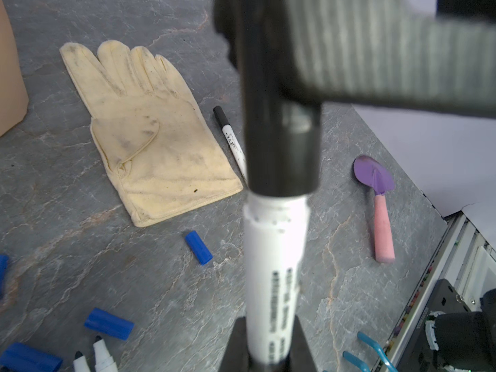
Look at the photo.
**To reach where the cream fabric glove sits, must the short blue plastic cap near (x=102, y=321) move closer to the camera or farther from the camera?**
farther

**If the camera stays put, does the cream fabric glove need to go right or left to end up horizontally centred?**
right

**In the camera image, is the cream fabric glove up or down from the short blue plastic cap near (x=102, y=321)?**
up

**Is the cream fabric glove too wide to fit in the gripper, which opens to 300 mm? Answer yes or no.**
no

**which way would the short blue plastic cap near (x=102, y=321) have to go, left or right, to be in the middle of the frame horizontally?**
right

